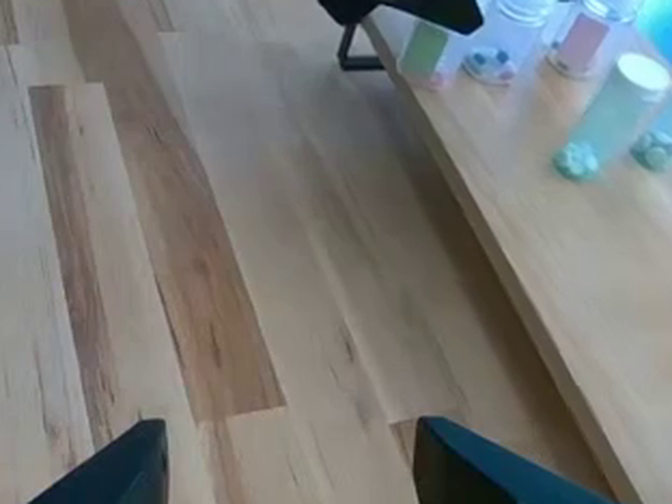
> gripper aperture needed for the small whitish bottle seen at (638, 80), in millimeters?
26 millimeters.
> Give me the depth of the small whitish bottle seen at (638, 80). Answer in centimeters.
32 centimeters.
